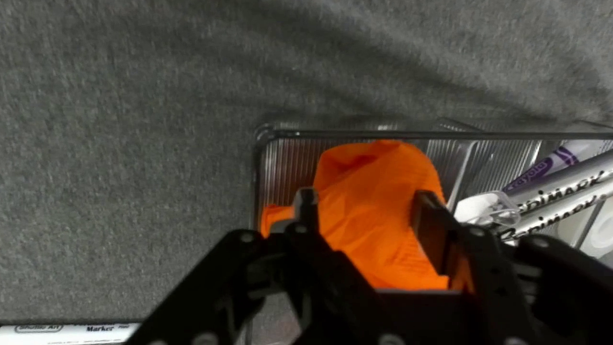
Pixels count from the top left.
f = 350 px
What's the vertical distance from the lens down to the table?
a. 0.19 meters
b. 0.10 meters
a
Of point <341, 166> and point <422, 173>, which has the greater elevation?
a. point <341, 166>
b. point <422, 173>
b
